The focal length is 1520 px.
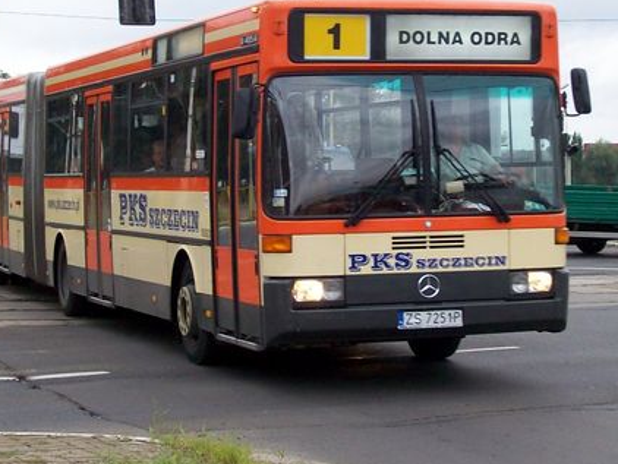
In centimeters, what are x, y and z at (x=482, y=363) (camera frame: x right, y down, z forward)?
(161, 123, 1414)

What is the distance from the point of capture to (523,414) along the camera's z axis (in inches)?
438

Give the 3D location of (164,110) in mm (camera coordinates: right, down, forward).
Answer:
(-1425, -1202, 15059)

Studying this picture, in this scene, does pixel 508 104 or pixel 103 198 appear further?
pixel 103 198

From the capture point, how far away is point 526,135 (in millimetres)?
12561

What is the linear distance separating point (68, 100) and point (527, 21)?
7.91 metres

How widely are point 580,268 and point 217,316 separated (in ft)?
55.1

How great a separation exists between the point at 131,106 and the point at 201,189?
9.34 ft

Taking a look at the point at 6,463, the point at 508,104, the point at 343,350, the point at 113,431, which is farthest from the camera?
the point at 343,350

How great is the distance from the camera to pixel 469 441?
1005 centimetres

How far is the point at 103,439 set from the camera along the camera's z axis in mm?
9567

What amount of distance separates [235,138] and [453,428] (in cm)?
326

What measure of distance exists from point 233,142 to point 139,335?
4700 mm

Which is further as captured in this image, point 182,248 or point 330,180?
point 182,248

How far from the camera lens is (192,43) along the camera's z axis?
46.7 feet

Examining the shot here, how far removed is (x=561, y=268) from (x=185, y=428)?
12.4ft

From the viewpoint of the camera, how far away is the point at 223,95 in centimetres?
1336

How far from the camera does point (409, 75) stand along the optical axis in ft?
40.6

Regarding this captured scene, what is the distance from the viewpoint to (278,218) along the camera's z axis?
12.0m

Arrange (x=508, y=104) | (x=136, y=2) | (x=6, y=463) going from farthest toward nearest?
(x=136, y=2)
(x=508, y=104)
(x=6, y=463)

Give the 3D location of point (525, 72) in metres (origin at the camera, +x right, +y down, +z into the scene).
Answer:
(1.81, -1.34, 12.70)

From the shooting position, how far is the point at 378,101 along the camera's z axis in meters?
12.2
